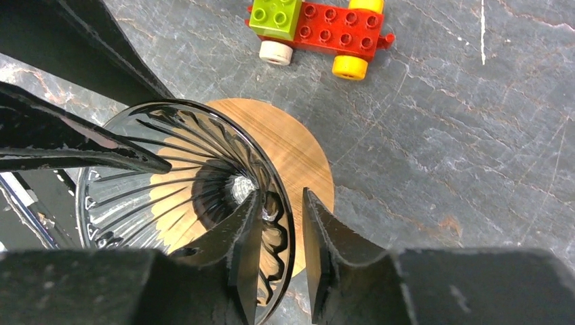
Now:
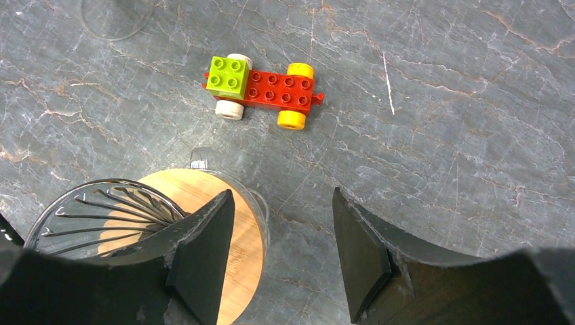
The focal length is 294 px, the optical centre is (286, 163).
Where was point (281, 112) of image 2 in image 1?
[338, 58]
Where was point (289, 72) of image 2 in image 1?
[352, 4]
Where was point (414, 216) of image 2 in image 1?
[490, 193]
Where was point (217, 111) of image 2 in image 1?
[262, 54]
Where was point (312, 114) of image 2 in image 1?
[376, 61]
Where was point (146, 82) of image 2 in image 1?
[183, 17]
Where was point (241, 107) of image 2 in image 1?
[289, 50]
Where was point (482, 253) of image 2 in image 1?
[574, 246]
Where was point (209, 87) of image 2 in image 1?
[252, 24]
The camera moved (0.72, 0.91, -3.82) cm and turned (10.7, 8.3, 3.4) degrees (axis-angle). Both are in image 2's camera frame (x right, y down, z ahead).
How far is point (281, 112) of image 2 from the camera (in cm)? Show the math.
Match in image 1: (338, 58)
Lens distortion: small
Without the rotation = (338, 58) rotated by (-10.7, -8.3, -3.4) degrees = (289, 116)
Shift in x = 289 - 281 = 8 px, too small to triangulate
Depth ~ 28.6 cm
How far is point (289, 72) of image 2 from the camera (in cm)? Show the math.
Match in image 1: (352, 4)
Lens distortion: small
Without the rotation = (352, 4) rotated by (-10.7, -8.3, -3.4) degrees = (298, 69)
Shift in x = 298 - 289 = 9 px, too small to triangulate
Depth ~ 28.9 cm
